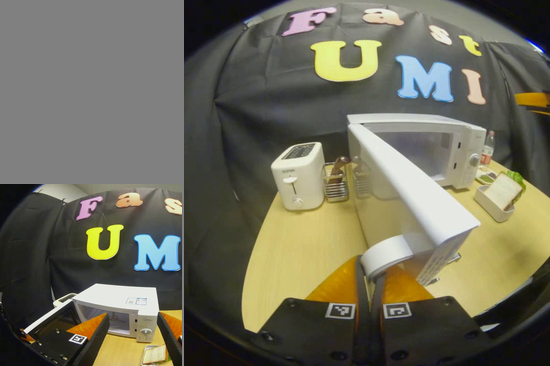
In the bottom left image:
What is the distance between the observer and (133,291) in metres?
0.48

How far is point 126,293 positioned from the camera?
46.2 cm

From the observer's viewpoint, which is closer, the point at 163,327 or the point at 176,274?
the point at 163,327

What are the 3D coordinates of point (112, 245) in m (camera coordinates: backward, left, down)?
(-0.664, -0.140, -0.242)

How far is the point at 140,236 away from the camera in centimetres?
57.6

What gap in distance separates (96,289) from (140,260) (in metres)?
0.38

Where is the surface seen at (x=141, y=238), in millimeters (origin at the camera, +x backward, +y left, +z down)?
(-573, -335, -297)

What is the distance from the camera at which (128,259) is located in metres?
0.64

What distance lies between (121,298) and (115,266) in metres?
0.34

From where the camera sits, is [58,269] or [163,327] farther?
[58,269]

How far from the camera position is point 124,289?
0.52 m

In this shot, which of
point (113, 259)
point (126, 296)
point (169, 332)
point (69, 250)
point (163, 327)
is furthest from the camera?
point (69, 250)

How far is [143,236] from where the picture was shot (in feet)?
1.85

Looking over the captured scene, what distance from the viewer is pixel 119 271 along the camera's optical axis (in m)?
0.69

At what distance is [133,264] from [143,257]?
9.2 centimetres

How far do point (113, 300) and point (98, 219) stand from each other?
2.311 ft

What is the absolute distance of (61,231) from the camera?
35.02 inches

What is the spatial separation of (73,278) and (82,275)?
107 mm

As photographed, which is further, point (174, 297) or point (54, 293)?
point (54, 293)

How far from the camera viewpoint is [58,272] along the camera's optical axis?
0.96 meters

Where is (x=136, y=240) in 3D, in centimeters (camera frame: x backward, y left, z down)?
(-59.2, -30.5, -28.8)

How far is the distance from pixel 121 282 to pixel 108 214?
640mm

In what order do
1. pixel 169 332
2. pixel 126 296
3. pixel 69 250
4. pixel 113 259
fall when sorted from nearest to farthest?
pixel 169 332, pixel 126 296, pixel 113 259, pixel 69 250
